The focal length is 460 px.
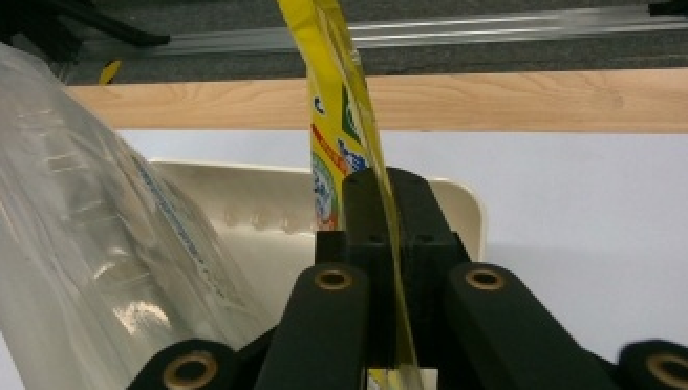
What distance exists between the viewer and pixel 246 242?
36.1 cm

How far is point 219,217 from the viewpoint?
0.37m

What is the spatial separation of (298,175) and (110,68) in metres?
1.40

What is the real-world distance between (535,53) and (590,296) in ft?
3.12

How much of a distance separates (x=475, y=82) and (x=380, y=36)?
0.86 meters

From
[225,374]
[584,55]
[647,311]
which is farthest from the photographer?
[584,55]

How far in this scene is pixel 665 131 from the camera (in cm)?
34.9

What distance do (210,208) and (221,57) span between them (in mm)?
1092

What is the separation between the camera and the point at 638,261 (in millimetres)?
297

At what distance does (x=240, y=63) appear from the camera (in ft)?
4.28

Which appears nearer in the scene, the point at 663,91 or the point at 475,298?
the point at 475,298

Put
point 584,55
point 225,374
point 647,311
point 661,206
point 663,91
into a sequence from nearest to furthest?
1. point 225,374
2. point 647,311
3. point 661,206
4. point 663,91
5. point 584,55

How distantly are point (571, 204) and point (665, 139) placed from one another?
0.09 meters

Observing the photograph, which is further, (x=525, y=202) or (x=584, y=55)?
(x=584, y=55)

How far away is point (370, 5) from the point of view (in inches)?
49.72

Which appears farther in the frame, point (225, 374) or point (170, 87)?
point (170, 87)

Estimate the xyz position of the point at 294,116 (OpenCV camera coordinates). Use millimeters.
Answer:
(-47, -75, 429)

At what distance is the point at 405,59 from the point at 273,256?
937mm

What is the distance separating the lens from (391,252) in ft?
0.27

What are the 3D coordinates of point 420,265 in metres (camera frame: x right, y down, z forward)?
(0.013, 0.012, 0.080)

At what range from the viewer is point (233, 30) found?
1342mm

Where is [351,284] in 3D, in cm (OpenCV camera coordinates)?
(0.1, 1.4, 7.1)

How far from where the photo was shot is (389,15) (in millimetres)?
1233
